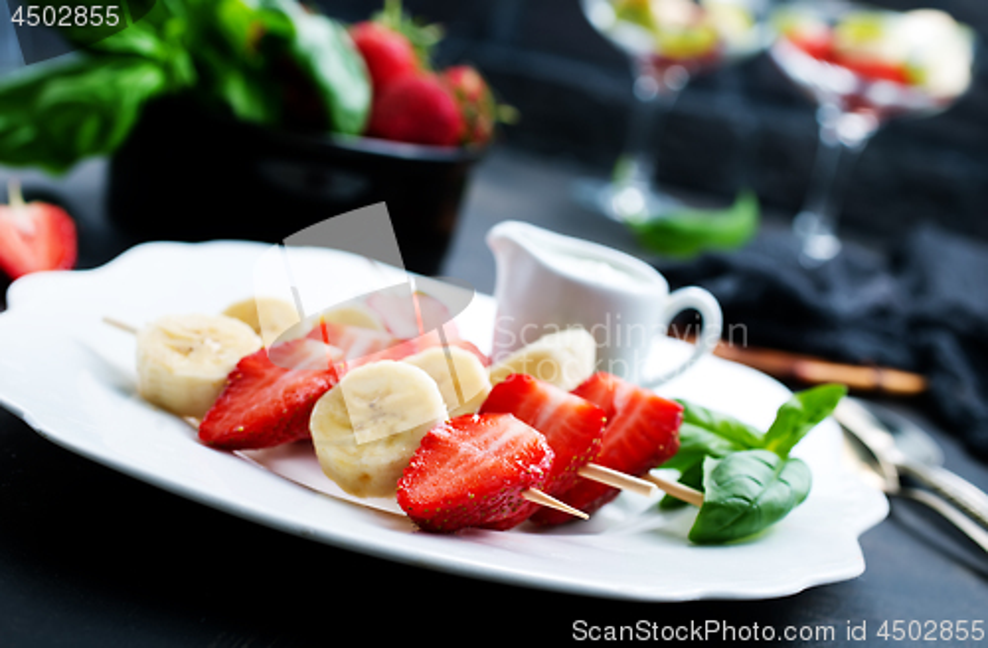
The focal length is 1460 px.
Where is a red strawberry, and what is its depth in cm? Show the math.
Pixel: (473, 473)
Opposite edges: (400, 504), (546, 443)
Apparent size = sqrt((546 - 400)**2 + (504 - 443)**2) = 158 px
Physical size ~ 4.1 cm
Depth = focal length * physical size / apparent size = 1460 * 4.1 / 158 = 37.9 cm
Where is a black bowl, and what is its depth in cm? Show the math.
Pixel: (277, 182)
Opposite edges: (111, 170), (459, 194)
Apparent size = sqrt((459 - 111)**2 + (194 - 170)**2) = 349 px
Physical size ~ 13.7 cm
Depth = focal length * physical size / apparent size = 1460 * 13.7 / 349 = 57.3 cm
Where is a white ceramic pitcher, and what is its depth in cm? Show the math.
Pixel: (589, 301)
Opposite edges: (496, 263), (716, 344)
Apparent size = sqrt((716 - 496)**2 + (344 - 263)**2) = 234 px
Physical size ~ 7.6 cm
Depth = focal length * physical size / apparent size = 1460 * 7.6 / 234 = 47.4 cm
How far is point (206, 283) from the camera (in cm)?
49.2
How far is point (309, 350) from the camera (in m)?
0.421
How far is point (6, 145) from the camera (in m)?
0.551
